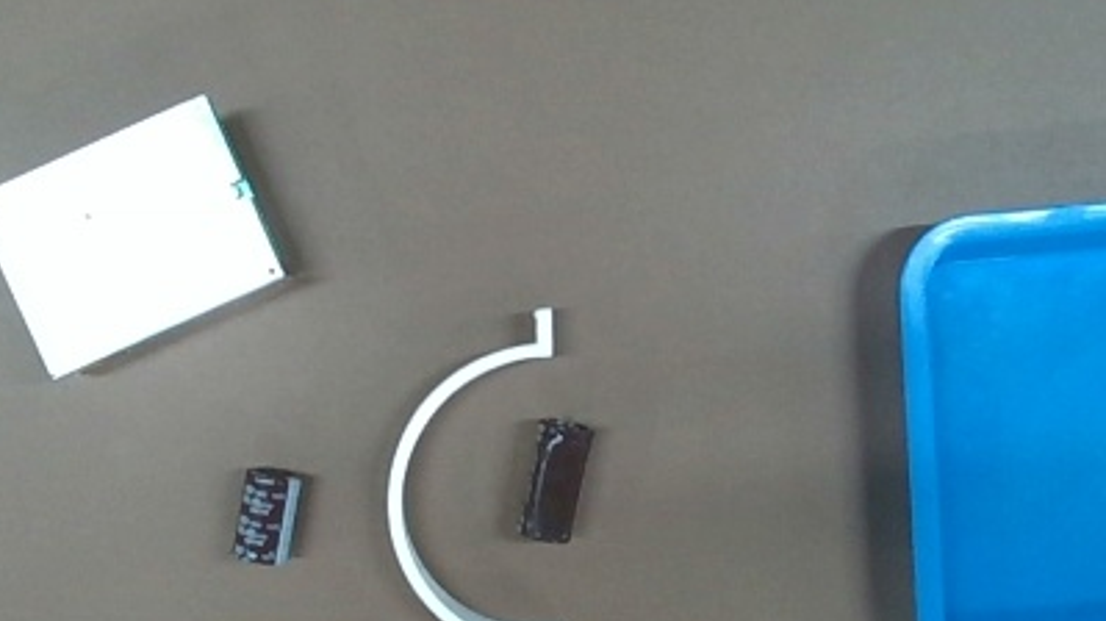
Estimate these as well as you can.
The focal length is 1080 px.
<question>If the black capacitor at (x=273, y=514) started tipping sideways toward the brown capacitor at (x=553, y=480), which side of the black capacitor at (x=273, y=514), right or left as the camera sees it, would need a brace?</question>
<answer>right</answer>
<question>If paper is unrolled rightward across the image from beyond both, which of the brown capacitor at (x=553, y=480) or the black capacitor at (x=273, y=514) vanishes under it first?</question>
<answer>the black capacitor</answer>
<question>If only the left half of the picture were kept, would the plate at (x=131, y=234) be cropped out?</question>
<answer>no</answer>
